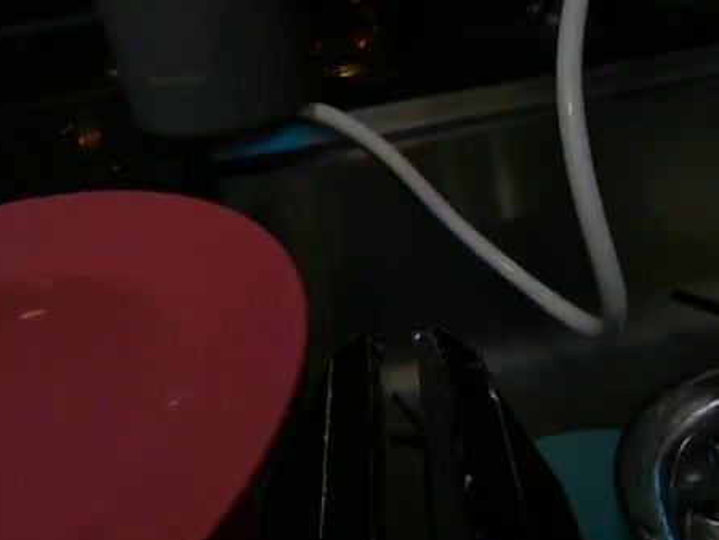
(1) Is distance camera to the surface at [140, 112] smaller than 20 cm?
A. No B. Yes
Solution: A. No
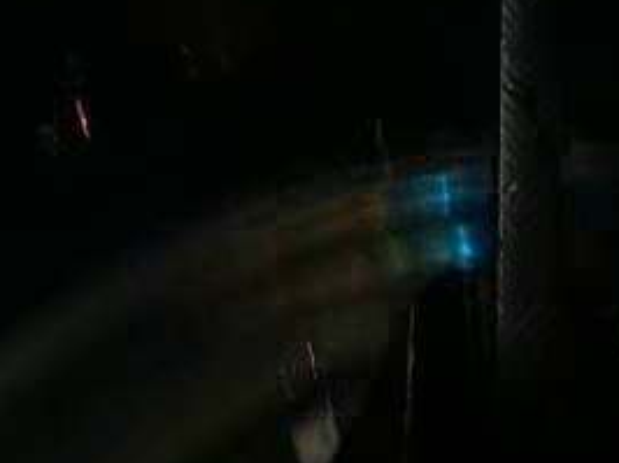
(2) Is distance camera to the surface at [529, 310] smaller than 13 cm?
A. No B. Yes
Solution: B. Yes
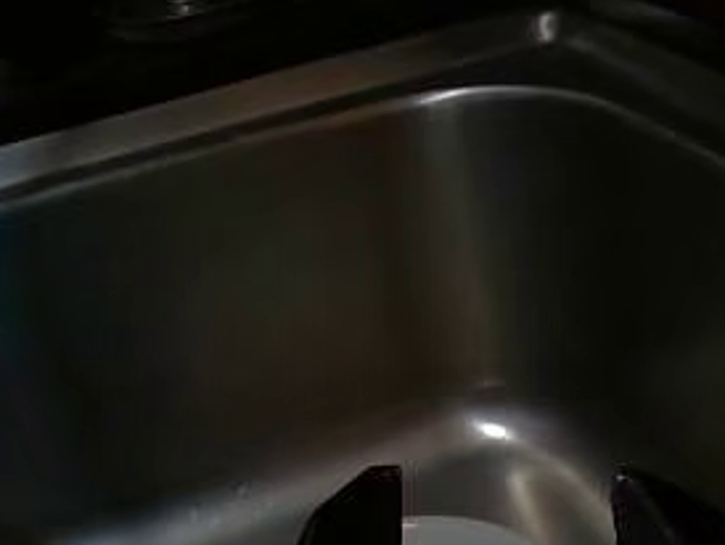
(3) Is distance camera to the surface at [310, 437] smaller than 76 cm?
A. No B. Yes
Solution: B. Yes
